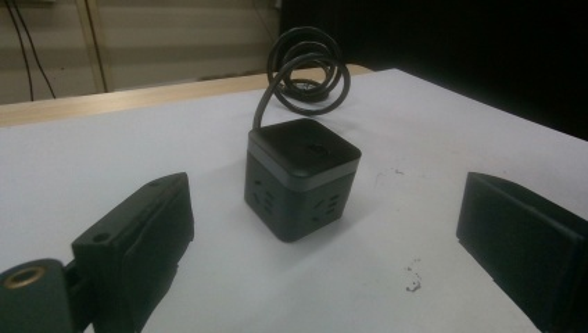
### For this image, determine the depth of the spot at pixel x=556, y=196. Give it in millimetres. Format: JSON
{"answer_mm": 301}

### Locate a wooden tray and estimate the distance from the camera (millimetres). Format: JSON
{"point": null, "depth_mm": null}

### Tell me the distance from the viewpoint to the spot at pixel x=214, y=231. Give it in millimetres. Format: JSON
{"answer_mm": 201}

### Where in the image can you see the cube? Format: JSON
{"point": [301, 178]}

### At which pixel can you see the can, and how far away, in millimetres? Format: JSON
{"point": null, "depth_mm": null}

